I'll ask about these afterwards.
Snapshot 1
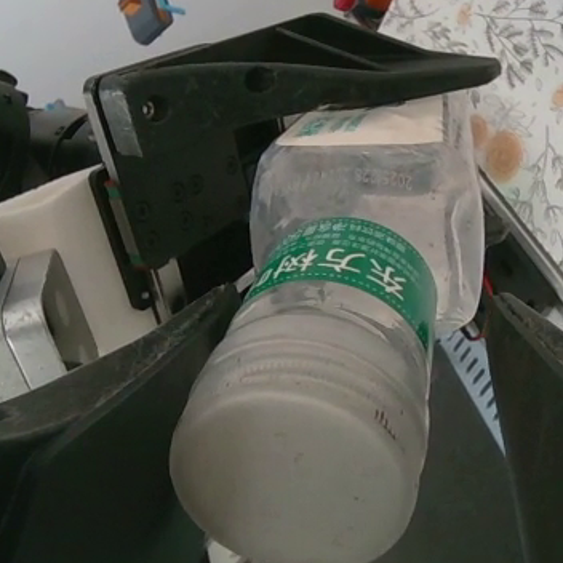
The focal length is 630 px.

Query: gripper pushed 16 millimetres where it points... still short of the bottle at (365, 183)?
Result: yep
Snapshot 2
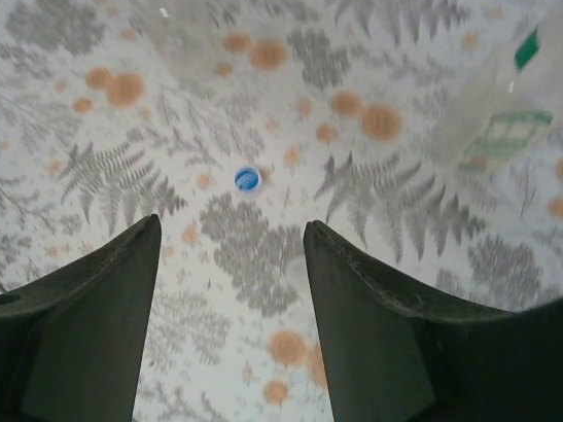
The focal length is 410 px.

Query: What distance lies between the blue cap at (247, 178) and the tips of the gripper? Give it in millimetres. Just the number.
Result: 257
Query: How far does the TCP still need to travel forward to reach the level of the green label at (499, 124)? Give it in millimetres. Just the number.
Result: 133
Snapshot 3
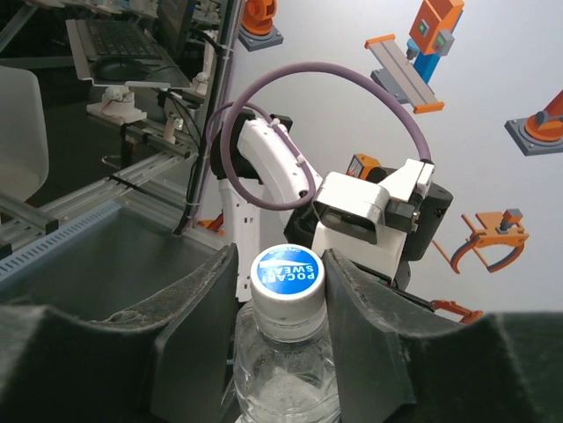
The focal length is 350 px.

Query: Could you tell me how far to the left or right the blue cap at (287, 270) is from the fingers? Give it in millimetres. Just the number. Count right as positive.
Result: 3
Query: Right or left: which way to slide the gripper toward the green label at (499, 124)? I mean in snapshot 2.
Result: right
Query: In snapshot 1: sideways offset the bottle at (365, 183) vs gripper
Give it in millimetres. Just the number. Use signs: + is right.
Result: 1
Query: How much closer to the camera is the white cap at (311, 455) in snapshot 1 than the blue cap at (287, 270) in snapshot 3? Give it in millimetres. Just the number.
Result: 43
